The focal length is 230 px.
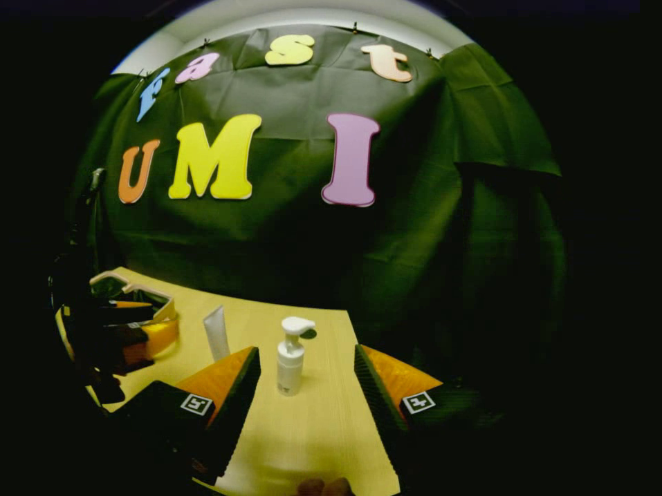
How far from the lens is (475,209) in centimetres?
77.1

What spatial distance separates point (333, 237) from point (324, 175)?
0.750 feet

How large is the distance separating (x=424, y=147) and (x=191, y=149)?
0.845 meters

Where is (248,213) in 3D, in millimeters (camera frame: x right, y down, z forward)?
(-261, -130, 693)

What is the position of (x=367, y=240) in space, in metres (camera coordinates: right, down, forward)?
(0.125, -0.030, 0.765)

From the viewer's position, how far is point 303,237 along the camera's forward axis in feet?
2.412

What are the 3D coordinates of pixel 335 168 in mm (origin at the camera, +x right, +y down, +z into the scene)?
(21, -282, 670)

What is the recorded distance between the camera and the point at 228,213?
2.280ft

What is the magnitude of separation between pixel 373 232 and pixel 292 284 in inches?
13.80

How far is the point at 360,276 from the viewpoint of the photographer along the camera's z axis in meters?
0.800

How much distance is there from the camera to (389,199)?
2.440 ft

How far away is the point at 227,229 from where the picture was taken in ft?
2.315

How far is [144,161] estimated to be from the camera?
0.671 m

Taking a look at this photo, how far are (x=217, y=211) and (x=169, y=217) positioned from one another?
0.754 ft

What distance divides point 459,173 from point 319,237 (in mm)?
642

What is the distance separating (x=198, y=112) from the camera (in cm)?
60.8

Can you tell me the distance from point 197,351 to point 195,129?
838 mm

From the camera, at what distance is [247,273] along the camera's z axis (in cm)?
76.2
